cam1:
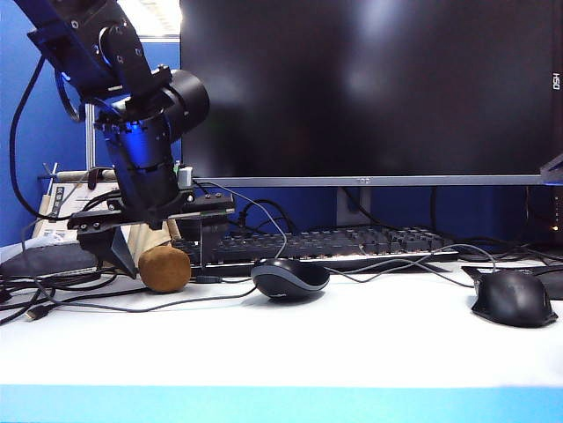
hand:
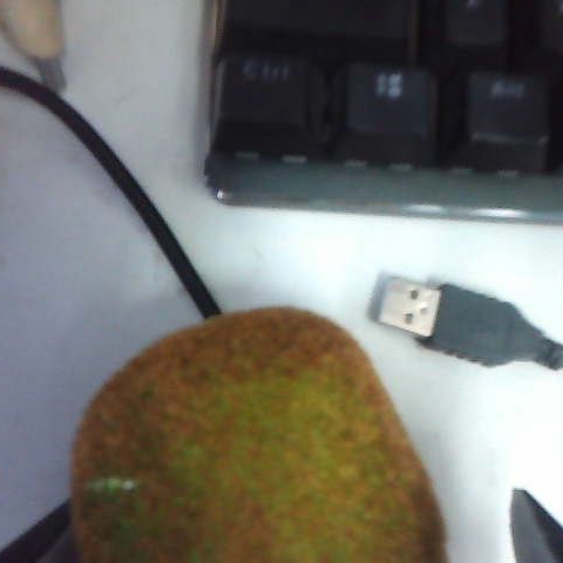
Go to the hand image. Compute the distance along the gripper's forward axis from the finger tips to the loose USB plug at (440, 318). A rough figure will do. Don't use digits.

Four centimetres.

